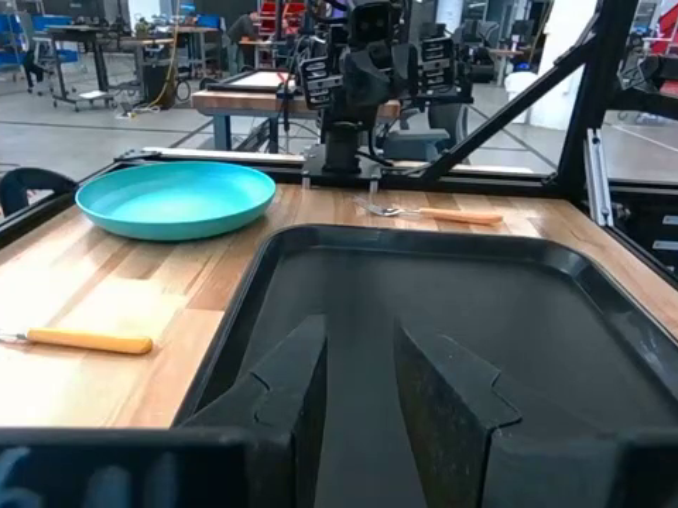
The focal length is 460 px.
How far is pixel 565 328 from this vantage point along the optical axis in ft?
1.348

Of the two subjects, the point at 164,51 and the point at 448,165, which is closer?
the point at 448,165

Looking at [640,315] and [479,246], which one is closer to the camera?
[640,315]

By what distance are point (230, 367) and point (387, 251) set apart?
260mm

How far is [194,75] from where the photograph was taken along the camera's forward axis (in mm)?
5380

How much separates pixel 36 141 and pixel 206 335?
475.2 cm

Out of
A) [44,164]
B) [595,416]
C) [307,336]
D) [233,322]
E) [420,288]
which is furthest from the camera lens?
[44,164]

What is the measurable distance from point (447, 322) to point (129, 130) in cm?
492.8

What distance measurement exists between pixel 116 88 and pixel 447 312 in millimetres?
6072

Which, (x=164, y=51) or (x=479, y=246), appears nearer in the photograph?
(x=479, y=246)

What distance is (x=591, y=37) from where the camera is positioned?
0.629m

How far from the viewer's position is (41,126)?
4.609m

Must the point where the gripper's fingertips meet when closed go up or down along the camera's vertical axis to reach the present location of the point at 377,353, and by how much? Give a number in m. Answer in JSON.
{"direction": "down", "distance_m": 0.060}

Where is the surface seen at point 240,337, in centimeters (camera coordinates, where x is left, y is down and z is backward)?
(7.9, 6.8, -36.5)

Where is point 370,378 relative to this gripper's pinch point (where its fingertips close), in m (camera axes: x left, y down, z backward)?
(-0.017, 0.073, -0.231)

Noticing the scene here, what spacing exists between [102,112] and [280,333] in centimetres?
584.0

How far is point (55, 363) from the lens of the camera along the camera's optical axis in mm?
336

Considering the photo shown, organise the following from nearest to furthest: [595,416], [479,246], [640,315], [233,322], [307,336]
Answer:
[307,336] < [595,416] < [233,322] < [640,315] < [479,246]

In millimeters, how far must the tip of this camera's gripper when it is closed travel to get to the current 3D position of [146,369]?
282

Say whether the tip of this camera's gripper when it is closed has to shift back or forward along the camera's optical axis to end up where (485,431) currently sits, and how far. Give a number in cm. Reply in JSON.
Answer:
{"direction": "back", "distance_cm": 5.0}

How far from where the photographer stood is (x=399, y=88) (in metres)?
0.520

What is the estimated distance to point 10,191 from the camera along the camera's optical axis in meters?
0.603

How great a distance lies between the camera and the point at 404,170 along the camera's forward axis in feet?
2.555

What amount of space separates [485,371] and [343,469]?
0.220m

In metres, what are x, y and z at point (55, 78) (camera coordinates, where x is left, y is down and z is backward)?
(3.453, -2.144, -5.423)

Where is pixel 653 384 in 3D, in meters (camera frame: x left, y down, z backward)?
(-0.237, 0.099, -0.349)

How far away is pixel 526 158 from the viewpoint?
3.673 meters
